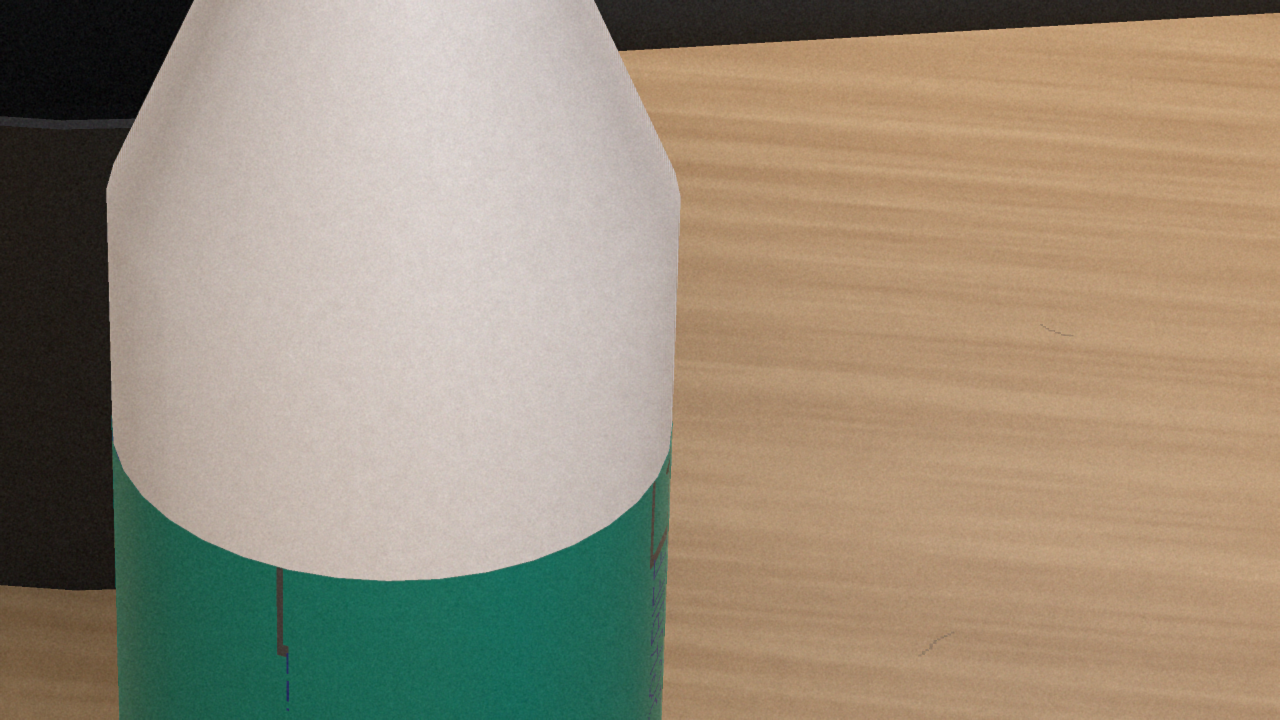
The distance from the camera to the spot at pixel (90,289) is 97 cm.
A string stretched from the spot at pixel (825,493) to the spot at pixel (566,687) would measure 27 cm.
The camera is separated from the spot at pixel (226,561) by 75 cm.
The spot at pixel (842,289) is at a depth of 109 cm.
The straight-line distance between the spot at pixel (90,289) and the spot at pixel (621,139) is 24 cm.
Looking through the camera, the spot at pixel (621,139) is about 74 cm away.
Of the spot at pixel (352,718) and the spot at pixel (825,493), nearest the camera position is the spot at pixel (352,718).
The spot at pixel (566,687) lies at roughly 77 cm from the camera.
